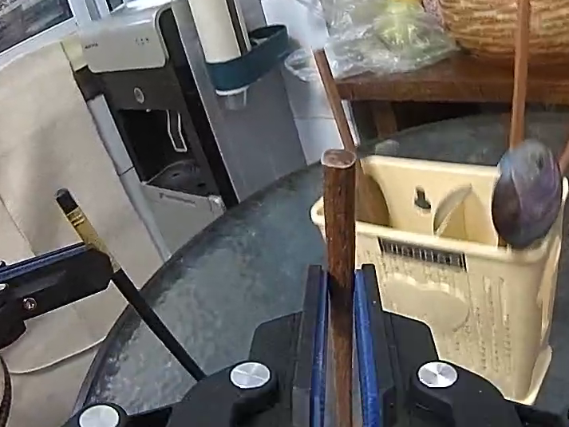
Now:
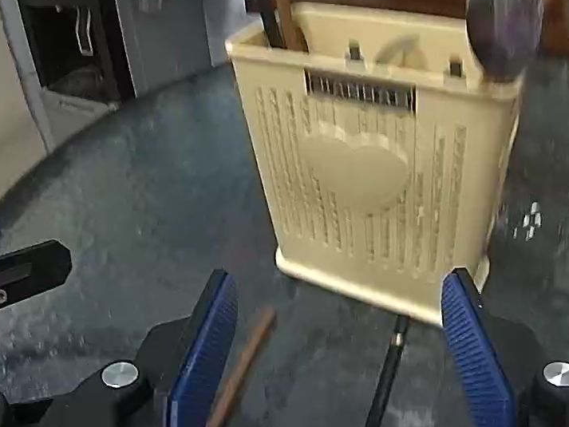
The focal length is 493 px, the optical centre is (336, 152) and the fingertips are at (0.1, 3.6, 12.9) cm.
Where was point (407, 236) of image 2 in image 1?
[473, 348]
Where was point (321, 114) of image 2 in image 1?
[394, 267]
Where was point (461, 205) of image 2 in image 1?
[511, 330]
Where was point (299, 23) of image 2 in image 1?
[370, 172]
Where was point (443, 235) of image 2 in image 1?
[501, 347]
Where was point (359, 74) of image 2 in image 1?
[421, 243]
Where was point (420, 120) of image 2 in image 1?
[471, 274]
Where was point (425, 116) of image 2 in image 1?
[474, 272]
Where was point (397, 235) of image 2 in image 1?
[465, 346]
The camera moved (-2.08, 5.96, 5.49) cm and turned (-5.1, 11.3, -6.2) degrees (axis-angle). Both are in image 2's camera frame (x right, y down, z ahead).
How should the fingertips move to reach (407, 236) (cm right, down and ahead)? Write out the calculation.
In image 1: (473, 348)
Lens distortion: too large to triangulate
Depth ≈ 25.1 cm
Right of the camera = (x - centre x) × depth / focal length = (407 - 336) × 25.1 / 493 = 3.6 cm
Down from the camera = (y - centre y) × depth / focal length = (236 - 152) × 25.1 / 493 = 4.3 cm
From the fingertips = (right, down, depth) - fingertips = (3.6, 4.3, 25.1) - (0.1, 3.6, 12.9) = (3.5, 0.7, 12.2) cm
Is that point where the fingertips would close? no
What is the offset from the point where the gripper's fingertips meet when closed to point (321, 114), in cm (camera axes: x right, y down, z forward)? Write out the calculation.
In image 1: (394, 267)
Lens distortion: small
Corrected for the turn = (394, 267) rotated by (5.1, -11.3, 6.2) degrees = (286, 222)
Disparity in y = 222 - 114 = 108 px
Pixels from centre = 222 - 152 = 70 px
Depth = (focal length × move down - pixels from centre × move ahead) / disparity = (493 × 5.96 - 70 × 5.49) / 108 = (2938.28 - 384.3) / 108 = 2553.98 / 108 = 23.6 cm
Right of the camera = (x - centre x) × depth / focal length = (321 - 336) × 23.6 / 493 = -0.7 cm
Down from the camera = (y - centre y) × depth / focal length = (114 - 152) × 23.6 / 493 = -1.8 cm
From the fingertips = (right, down, depth) - fingertips = (-0.7, -1.8, 23.6) - (0.1, 3.6, 12.9) = (-0.8, -5.4, 10.7) cm
Is that point where the fingertips would close? no
